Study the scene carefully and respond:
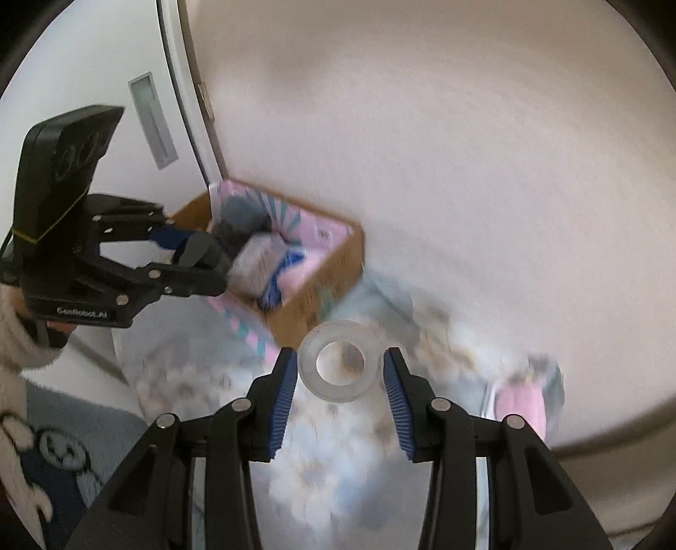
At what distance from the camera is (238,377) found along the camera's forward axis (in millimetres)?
299

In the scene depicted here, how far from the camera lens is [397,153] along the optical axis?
8.71 inches

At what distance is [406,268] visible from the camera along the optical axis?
1.042 ft

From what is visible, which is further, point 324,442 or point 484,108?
point 324,442

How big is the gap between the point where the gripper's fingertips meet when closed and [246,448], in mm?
74

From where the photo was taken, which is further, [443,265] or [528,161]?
[443,265]

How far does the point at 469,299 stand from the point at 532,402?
14.4cm

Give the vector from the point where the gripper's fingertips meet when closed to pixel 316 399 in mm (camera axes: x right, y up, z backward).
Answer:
(-26, -94, -148)

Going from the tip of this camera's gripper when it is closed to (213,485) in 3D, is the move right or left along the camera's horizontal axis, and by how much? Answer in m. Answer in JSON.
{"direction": "left", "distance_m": 0.031}

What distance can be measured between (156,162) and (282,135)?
31.2cm

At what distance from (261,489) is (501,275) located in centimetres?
34.4

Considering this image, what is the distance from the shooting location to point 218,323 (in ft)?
1.149

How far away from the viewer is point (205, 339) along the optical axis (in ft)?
1.095

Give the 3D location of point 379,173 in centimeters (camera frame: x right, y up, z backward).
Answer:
(4.3, 11.7, -25.0)

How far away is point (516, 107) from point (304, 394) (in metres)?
0.349

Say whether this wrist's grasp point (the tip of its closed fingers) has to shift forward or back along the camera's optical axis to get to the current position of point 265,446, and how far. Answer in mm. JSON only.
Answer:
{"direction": "back", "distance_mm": 67}

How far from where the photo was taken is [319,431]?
251 millimetres

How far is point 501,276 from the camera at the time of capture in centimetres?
22.9

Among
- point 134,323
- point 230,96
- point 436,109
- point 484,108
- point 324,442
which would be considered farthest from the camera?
point 134,323

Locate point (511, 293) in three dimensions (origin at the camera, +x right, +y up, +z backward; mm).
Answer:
(184, -9, -231)

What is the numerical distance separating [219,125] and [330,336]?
431 mm

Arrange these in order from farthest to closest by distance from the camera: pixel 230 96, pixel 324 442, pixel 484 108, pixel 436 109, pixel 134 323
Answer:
pixel 134 323
pixel 230 96
pixel 324 442
pixel 436 109
pixel 484 108

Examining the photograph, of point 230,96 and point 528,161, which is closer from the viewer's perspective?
point 528,161

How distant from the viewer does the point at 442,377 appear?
0.280 m

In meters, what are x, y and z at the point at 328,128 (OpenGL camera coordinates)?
(-0.011, 0.172, -0.248)

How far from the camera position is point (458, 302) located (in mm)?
293

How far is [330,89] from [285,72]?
69 millimetres
